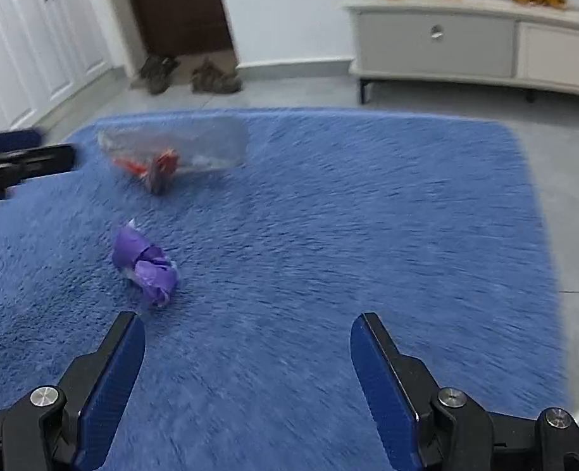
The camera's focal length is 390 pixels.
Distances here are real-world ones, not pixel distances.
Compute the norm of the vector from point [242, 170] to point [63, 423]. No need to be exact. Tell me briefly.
Straight line: 315 mm.
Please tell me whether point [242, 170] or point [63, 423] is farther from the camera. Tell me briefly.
Point [242, 170], I'd say.
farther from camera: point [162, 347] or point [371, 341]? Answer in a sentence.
It's point [162, 347].
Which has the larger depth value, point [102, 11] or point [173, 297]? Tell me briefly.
Looks like point [102, 11].
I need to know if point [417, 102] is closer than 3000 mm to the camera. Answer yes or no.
yes
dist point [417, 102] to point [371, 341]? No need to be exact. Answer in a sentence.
I'd say 1508 mm.
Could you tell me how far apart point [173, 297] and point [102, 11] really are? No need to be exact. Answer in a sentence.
My estimate is 2675 mm.
